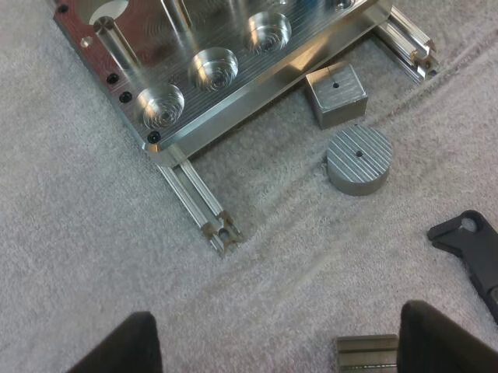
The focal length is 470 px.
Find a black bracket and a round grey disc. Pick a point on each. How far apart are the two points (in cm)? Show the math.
Black bracket: at (465, 236), depth ≈ 35.2 cm
Round grey disc: at (360, 151), depth ≈ 36.8 cm
Gap in the image plane ≈ 9.8 cm
Depth gap = 36.8 - 35.2 = 1.6 cm
Total distance = √(gap in the image plane² + depth gap²) = √(9.8² + 1.6²) = 9.9 cm
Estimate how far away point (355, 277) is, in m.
0.363
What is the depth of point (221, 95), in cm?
37.0
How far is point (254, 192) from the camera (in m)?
0.398
